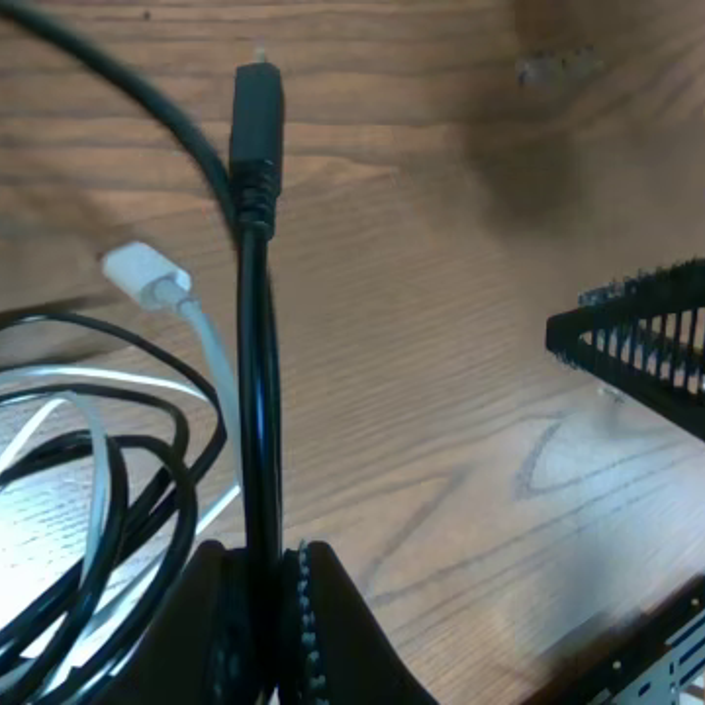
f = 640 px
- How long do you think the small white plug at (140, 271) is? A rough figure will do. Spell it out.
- Three centimetres
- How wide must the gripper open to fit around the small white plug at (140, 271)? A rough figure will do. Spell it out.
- Two centimetres
